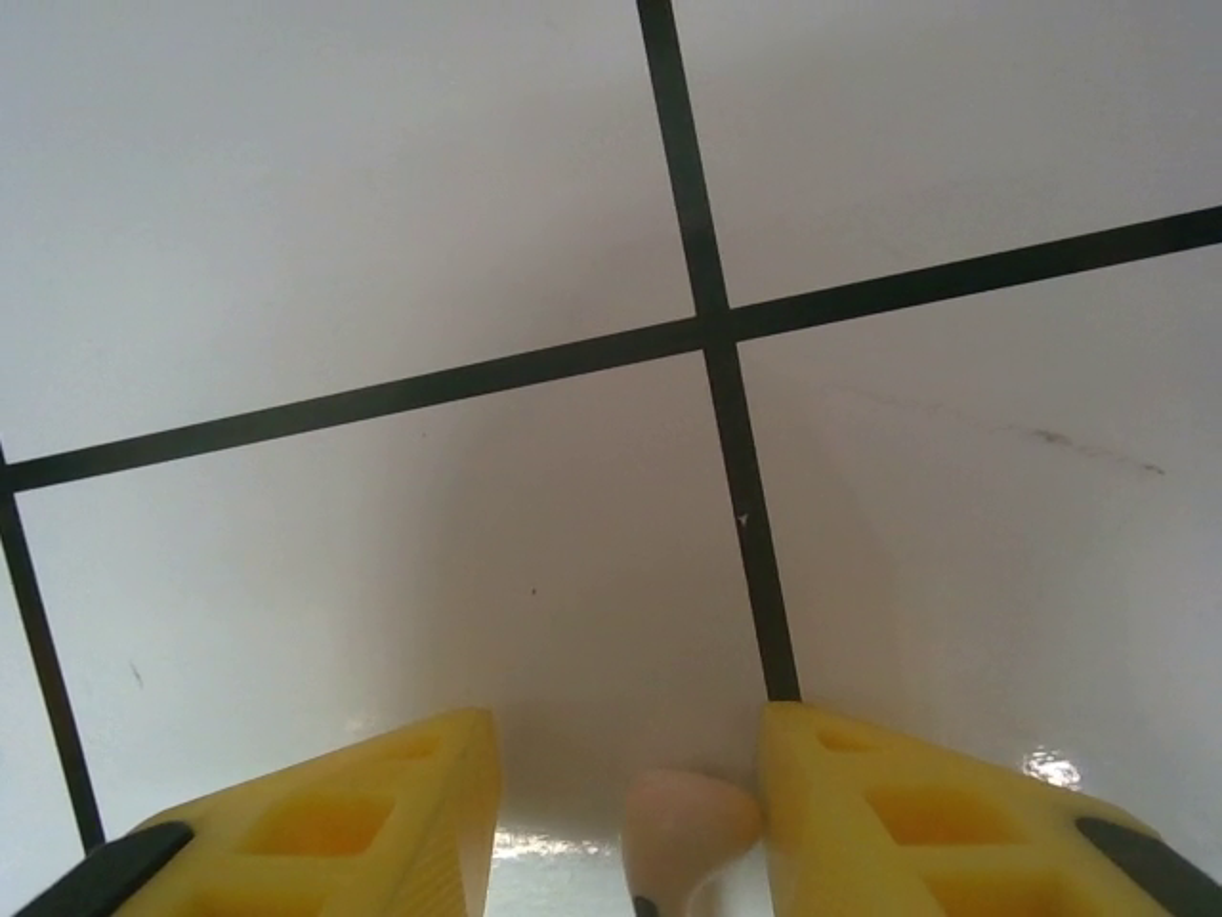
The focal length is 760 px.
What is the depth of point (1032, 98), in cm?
8.3
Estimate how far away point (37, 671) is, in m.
0.106
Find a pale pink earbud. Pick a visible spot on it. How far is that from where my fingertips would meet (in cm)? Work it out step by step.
Where the fingertips would meet: at (627, 744), depth ~ 9.3 cm
Pale pink earbud: at (690, 822), depth ~ 9.3 cm
Forward = object depth - fingertip depth = 9.3 - 9.3 = 0.0 cm
Right of the fingertips ~ 0.8 cm
Down from the fingertips ~ 1.0 cm
Total distance = sqrt(forward**2 + right**2 + down**2) = sqrt(0.0**2 + 0.8**2 + 1.0**2) = 1.3 cm
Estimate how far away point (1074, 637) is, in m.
0.088
